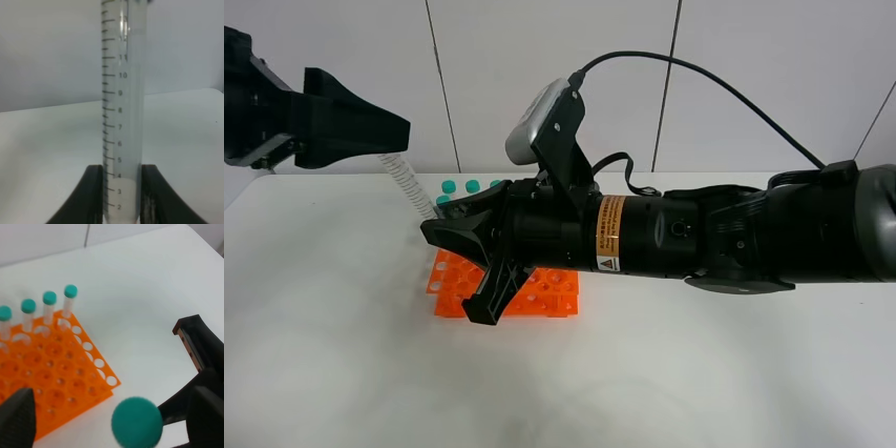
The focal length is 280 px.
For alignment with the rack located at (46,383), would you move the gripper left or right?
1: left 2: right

1

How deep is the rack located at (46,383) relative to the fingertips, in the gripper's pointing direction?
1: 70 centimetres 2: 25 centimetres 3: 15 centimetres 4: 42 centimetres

2

